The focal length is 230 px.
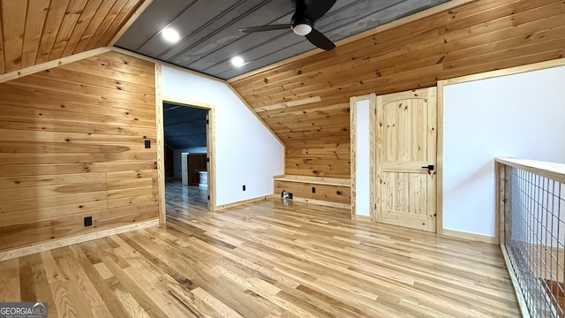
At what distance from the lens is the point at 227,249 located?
8.82 feet

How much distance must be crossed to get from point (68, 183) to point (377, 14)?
163 inches

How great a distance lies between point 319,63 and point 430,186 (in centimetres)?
239

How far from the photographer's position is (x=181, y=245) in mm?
2828

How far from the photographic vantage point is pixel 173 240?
9.77 ft

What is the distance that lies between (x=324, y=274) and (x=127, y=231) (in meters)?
2.86

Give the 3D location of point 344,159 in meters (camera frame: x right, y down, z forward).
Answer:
(1.35, 0.01, 5.02)

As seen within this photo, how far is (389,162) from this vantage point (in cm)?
354

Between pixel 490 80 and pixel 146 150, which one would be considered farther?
pixel 146 150

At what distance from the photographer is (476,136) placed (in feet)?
9.34

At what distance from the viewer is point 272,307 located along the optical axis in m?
1.67

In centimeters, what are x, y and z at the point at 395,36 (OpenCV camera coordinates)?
(134, -146, 277)

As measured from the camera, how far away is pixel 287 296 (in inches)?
71.2

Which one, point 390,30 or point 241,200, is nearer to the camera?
point 390,30

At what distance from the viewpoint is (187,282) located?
201cm

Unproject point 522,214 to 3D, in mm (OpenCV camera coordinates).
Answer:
(2223, 512, 2152)

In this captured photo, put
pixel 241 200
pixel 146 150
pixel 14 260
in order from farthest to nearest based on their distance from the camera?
1. pixel 241 200
2. pixel 146 150
3. pixel 14 260

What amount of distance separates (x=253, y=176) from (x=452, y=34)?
161 inches

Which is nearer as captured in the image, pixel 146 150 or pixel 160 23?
pixel 160 23

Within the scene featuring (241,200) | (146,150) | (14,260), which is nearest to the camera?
(14,260)

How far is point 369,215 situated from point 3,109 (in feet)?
15.7

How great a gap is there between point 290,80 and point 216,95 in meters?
1.47

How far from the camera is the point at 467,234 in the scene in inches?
114
